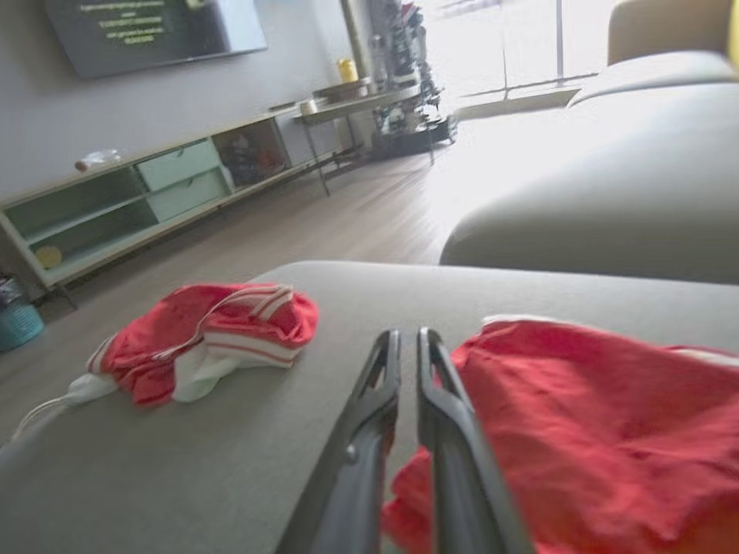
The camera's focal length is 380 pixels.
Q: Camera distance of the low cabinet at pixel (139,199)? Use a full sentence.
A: The z-distance from the camera to the low cabinet at pixel (139,199) is 6.7 ft.
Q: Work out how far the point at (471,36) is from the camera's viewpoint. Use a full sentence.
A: The point at (471,36) is at a depth of 11.8 ft.
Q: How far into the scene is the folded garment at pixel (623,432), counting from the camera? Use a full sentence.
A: The camera is separated from the folded garment at pixel (623,432) by 0.5 ft.
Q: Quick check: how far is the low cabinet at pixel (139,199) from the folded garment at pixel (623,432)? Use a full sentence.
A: The low cabinet at pixel (139,199) and the folded garment at pixel (623,432) sit about 7.6 ft from each other.
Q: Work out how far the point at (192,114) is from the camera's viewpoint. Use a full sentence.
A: In camera coordinates, the point at (192,114) has a depth of 8.3 ft.
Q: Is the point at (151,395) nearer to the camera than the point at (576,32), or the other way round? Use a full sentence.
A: Between the point at (576,32) and the point at (151,395), the one closer to the camera is the point at (151,395).
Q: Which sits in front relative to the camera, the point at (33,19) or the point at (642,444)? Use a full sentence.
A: Measured from the camera, the closer of the point at (33,19) and the point at (642,444) is the point at (642,444).
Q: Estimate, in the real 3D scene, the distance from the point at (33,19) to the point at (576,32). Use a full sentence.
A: In the real scene, the point at (33,19) and the point at (576,32) are separated by 11.9 ft, point to point.
